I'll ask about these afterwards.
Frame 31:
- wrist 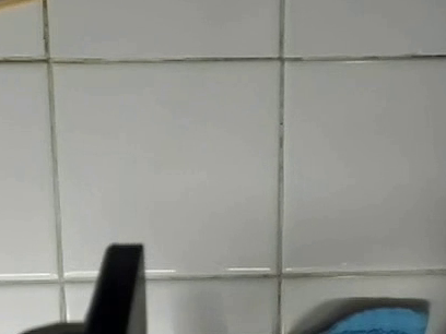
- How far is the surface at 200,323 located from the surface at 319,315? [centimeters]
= 6.3
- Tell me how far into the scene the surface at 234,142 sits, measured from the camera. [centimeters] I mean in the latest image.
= 39.7
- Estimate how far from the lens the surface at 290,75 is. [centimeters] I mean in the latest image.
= 39.1
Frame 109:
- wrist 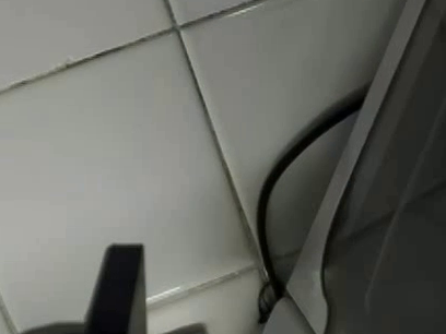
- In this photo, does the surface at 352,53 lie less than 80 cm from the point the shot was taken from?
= yes
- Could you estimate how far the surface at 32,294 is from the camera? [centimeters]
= 35.1
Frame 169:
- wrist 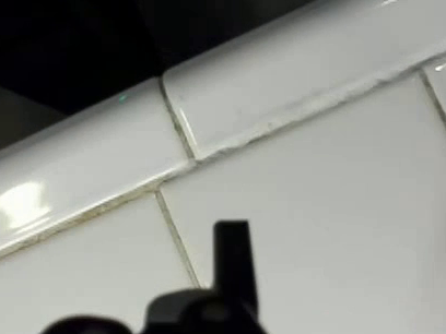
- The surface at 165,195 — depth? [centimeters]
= 31.6
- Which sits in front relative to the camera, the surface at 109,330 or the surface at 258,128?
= surface at 109,330
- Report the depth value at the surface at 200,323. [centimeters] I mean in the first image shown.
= 41.9
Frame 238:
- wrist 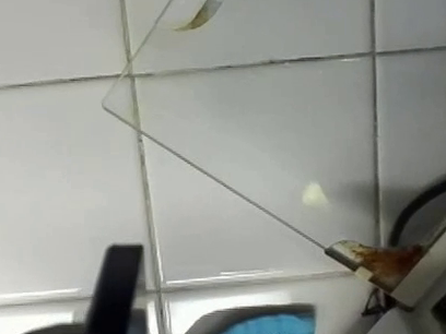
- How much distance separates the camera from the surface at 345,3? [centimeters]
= 36.5
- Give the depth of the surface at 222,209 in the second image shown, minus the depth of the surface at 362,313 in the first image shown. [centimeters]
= -5.9
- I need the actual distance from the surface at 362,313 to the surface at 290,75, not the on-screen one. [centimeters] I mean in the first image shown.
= 13.0
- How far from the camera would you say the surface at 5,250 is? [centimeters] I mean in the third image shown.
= 32.4
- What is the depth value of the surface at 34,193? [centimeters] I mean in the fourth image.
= 38.7
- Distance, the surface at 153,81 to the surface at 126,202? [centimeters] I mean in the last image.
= 6.2
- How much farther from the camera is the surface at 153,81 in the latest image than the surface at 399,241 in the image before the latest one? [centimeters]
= 6.9
